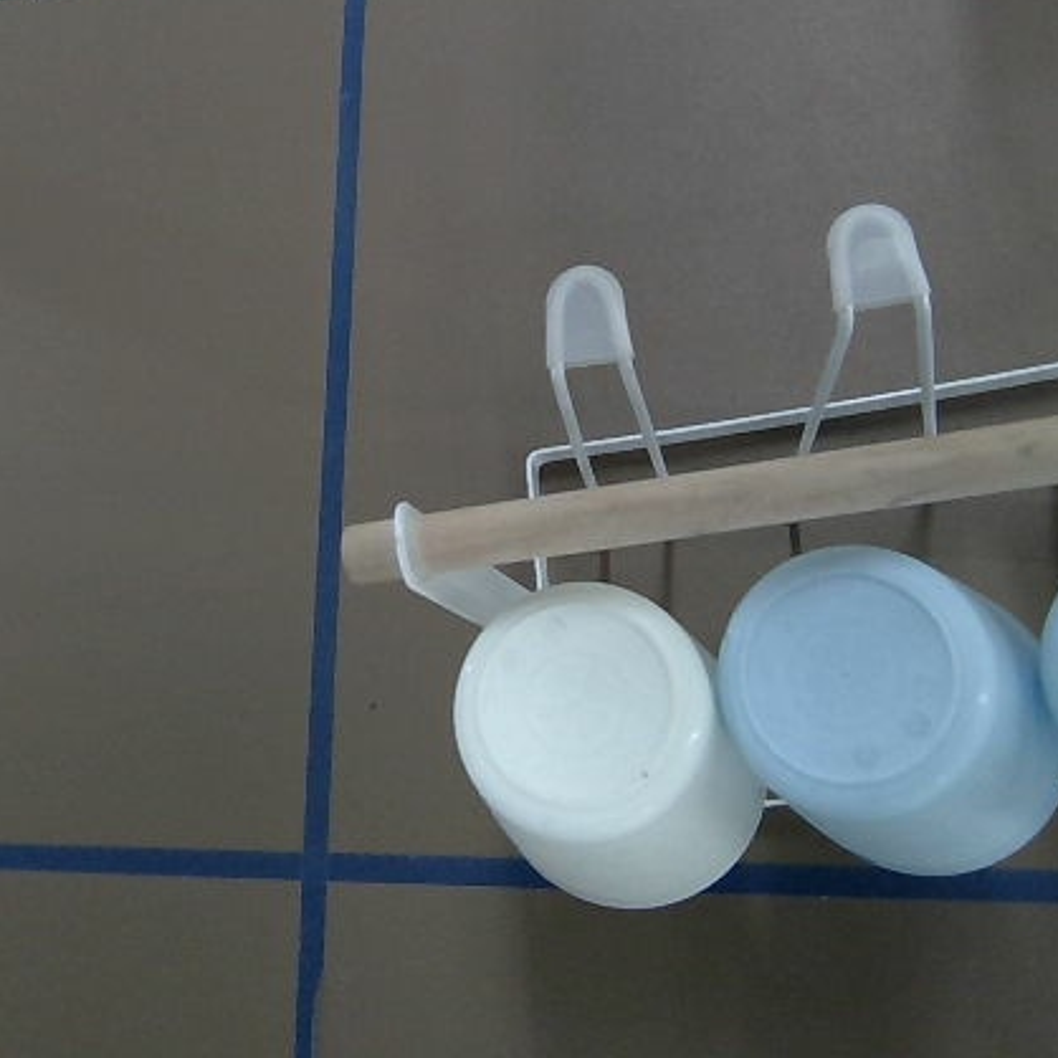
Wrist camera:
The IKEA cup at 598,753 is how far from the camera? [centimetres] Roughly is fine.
around 24cm

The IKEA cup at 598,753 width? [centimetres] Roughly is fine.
around 5cm

